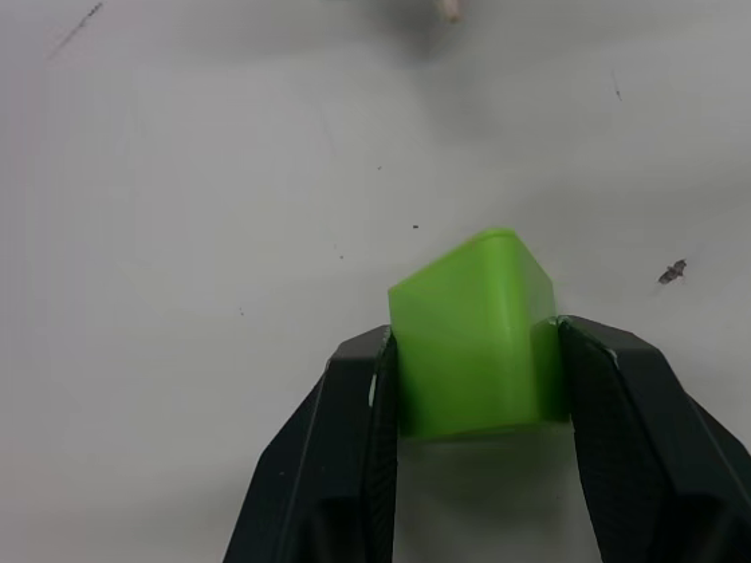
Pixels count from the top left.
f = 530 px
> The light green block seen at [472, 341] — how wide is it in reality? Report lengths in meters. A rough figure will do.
0.03 meters
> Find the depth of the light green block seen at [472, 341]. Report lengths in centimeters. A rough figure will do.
8 centimeters
